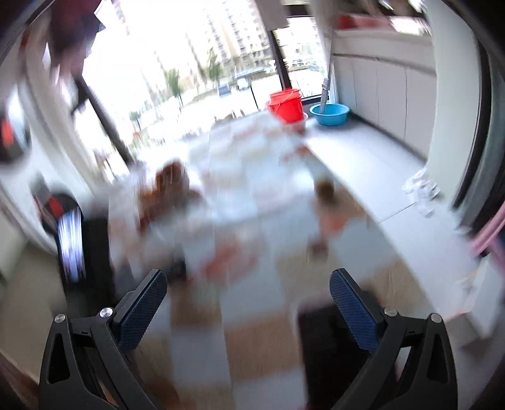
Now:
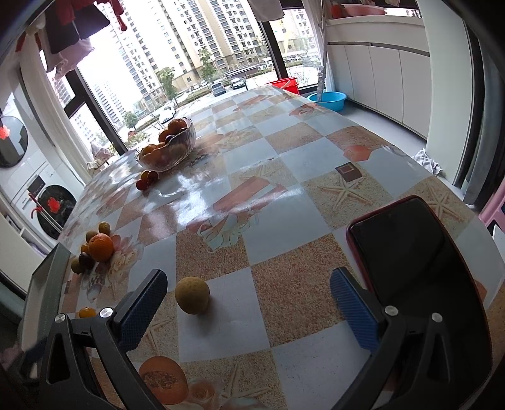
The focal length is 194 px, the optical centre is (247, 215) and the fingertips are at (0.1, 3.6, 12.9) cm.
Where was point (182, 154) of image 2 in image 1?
[178, 197]
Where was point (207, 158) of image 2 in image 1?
[198, 204]
